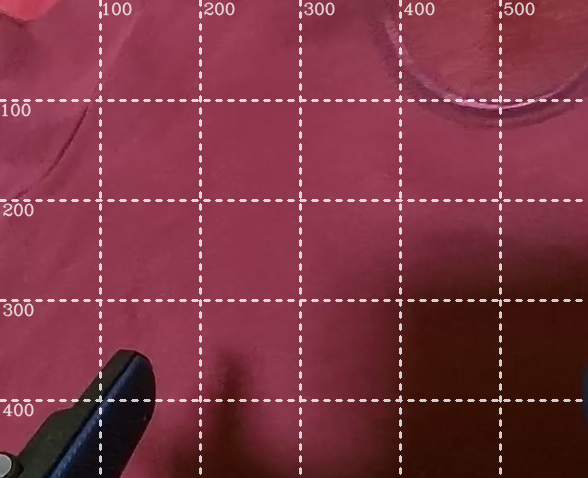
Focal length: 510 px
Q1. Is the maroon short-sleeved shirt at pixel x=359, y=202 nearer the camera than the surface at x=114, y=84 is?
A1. yes

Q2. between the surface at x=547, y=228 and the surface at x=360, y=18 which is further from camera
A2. the surface at x=360, y=18

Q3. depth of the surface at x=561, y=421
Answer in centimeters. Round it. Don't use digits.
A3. eleven centimetres

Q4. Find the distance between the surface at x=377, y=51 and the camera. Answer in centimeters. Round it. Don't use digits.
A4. seventeen centimetres

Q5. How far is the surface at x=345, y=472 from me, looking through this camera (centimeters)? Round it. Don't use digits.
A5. thirteen centimetres

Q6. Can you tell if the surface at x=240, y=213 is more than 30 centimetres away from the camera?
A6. no

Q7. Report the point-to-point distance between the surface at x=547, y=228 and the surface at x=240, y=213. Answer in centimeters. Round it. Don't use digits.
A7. ten centimetres

